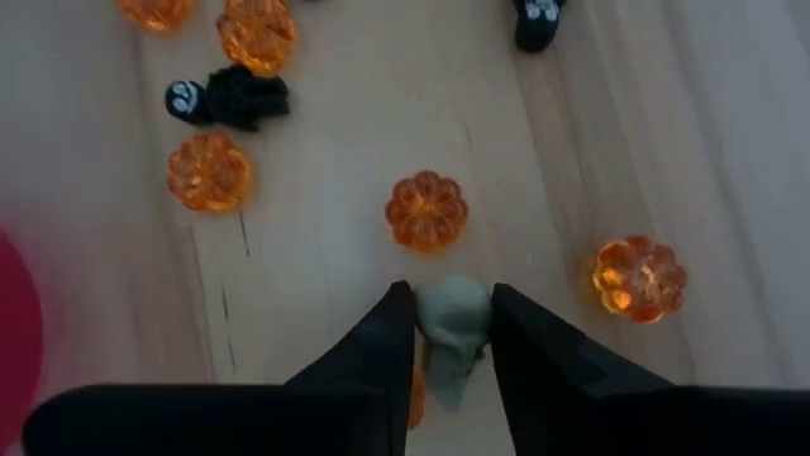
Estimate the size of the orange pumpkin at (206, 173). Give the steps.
Physical span ≈ 2.4 cm
Edges: (170, 173), (249, 173)
Span in pixels = 249 − 170 = 79 px
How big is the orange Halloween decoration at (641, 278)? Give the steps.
Physical span ≈ 2.3 cm
Edges: (597, 268), (683, 288)
Span in pixels = √((683 − 597)² + (288 − 268)²) = 88 px
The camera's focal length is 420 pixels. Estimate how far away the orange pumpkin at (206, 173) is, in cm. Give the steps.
Depth = focal length × physical span / span in pixels = 420 × 2.4 / 79 = 12.8 cm
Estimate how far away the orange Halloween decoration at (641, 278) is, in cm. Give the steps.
Depth = focal length × physical span / span in pixels = 420 × 2.3 / 88 = 11.0 cm
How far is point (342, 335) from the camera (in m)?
0.12
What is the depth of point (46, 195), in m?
0.13
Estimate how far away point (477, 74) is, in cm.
13.0
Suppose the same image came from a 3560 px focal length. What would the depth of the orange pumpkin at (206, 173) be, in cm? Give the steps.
Depth = focal length × physical span / span in pixels = 3560 × 2.4 / 79 = 108.2 cm
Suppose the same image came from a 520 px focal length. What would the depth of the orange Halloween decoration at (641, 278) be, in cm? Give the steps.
Depth = focal length × physical span / span in pixels = 520 × 2.3 / 88 = 13.6 cm
